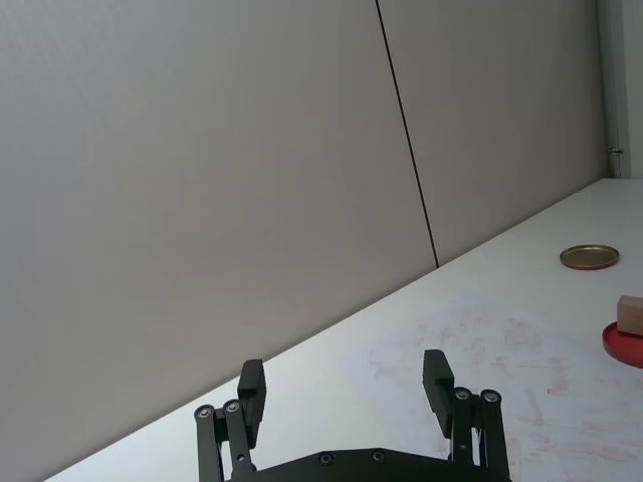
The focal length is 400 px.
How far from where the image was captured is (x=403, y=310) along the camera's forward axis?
1.721 ft

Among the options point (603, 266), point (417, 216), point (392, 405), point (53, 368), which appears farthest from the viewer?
point (417, 216)

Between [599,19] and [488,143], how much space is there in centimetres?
34.4

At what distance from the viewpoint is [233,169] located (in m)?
0.461

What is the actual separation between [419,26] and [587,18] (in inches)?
14.95

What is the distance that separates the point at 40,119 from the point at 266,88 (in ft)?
0.757

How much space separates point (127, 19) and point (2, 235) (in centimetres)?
24.3

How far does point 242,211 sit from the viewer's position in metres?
0.472

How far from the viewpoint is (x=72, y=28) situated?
0.374 m

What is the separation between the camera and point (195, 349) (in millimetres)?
470

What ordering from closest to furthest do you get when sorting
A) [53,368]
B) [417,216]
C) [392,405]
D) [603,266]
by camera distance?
[392,405]
[53,368]
[603,266]
[417,216]

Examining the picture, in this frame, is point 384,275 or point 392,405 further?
point 384,275

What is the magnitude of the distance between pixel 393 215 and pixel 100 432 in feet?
1.470

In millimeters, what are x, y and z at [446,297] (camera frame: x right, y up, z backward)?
(164, -83, -526)

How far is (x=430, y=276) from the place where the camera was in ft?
1.962

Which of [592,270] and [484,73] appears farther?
[484,73]

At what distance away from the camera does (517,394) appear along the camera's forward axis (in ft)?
1.107

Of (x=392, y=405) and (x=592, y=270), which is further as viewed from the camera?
(x=592, y=270)

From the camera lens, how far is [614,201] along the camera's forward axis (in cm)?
66.2

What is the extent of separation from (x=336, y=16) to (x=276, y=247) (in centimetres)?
29.8

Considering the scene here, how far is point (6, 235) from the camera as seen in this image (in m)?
0.374

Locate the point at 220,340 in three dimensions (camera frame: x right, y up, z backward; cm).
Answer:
(-12.5, -12.9, -48.3)

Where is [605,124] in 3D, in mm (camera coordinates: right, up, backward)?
(549, 216, -762)
